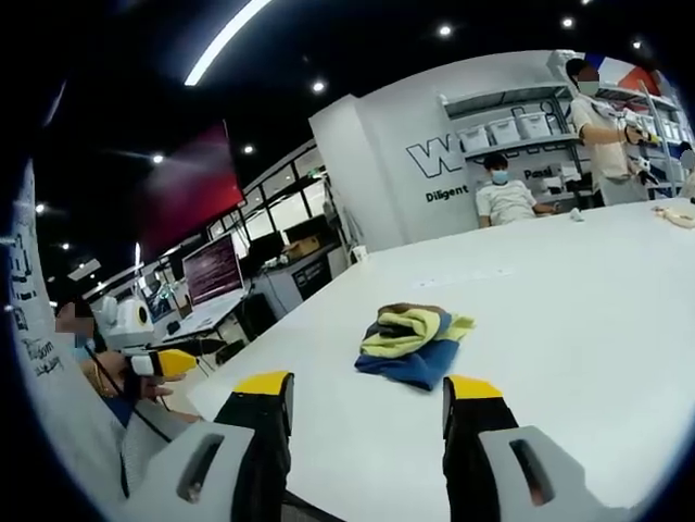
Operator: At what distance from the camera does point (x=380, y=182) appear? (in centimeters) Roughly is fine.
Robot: approx. 267 centimeters
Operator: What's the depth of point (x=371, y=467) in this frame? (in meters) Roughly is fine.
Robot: approx. 0.19 meters
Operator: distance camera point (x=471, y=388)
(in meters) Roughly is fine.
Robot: approx. 0.08 meters
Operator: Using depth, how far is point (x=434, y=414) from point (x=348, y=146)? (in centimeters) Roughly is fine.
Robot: approx. 307 centimeters
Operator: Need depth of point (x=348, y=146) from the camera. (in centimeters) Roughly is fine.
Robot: approx. 270 centimeters
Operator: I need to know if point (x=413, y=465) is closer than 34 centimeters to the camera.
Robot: yes
